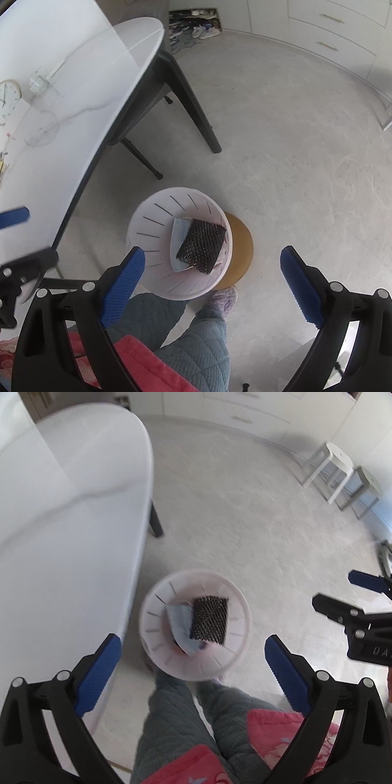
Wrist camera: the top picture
How far into the scene is pixel (295, 275), counting from the camera (meters)?
0.083
Need depth of the bin seen at (152, 238) from the camera. (in meters)
0.479
Which one is farther, camera-wise: pixel (130, 175) or pixel (248, 144)?
pixel (130, 175)
